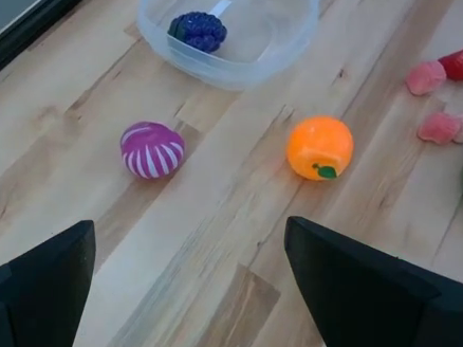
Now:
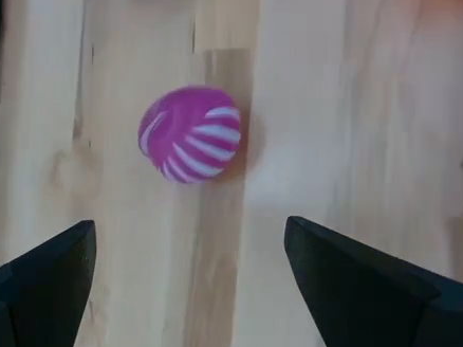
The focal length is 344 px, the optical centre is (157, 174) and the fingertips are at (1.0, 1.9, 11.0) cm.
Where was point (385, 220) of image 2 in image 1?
[212, 252]
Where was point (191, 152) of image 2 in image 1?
[152, 156]
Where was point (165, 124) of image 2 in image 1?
[147, 133]
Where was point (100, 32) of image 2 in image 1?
[130, 69]
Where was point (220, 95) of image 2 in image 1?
[181, 140]
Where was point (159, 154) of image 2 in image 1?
[132, 146]
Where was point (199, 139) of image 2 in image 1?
[161, 152]
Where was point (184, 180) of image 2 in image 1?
[136, 169]
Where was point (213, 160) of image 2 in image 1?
[160, 167]
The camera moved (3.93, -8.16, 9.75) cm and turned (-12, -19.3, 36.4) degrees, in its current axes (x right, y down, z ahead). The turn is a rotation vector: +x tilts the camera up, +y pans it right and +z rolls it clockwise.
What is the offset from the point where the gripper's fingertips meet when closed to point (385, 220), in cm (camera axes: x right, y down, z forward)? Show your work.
Match in image 1: (212, 252)
Lens distortion: small
Corrected for the turn = (212, 252) rotated by (12, 19.3, -36.4) degrees = (352, 96)
Disparity in y = 96 − 220 = -124 px
Pixels from centre = 96 − 174 = -78 px
Depth = (focal length × move down − pixels from centre × move ahead) ÷ disparity = (344 × (-8.16) − (-78) × 9.75) ÷ (-124) = (-2807.04 − (-760.5)) ÷ (-124) = -2046.54 ÷ (-124) = 16.5 cm
Right of the camera ≈ 11.1 cm
Down from the camera ≈ 2.3 cm
From the fingertips = (right, down, depth) − fingertips = (11.1, 2.3, 16.5) − (1.0, 1.9, 11.0) = (10.1, 0.4, 5.5) cm
Between the fingers? no
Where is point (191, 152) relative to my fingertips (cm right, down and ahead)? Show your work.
Match in image 1: (152, 156)
Lens distortion: small
Corrected for the turn = (152, 156) rotated by (12, 19.3, -36.4) degrees = (231, 53)
Disparity in y = 53 − 152 = -99 px
Pixels from centre = 53 − 174 = -121 px
Depth = (focal length × move down − pixels from centre × move ahead) ÷ disparity = (344 × (-8.16) − (-121) × 9.75) ÷ (-99) = (-2807.04 − (-1179.75)) ÷ (-99) = -1627.29 ÷ (-99) = 16.4 cm
Right of the camera = (x − centre x) × depth ÷ focal length = (191 − 157) × 16.4 ÷ 344 = 1.6 cm
Down from the camera = (y − centre y) × depth ÷ focal length = (152 − 174) × 16.4 ÷ 344 = -1.0 cm
From the fingertips = (right, down, depth) − fingertips = (1.6, -1.0, 16.4) − (1.0, 1.9, 11.0) = (0.6, -2.9, 5.4) cm
Between the fingers? no
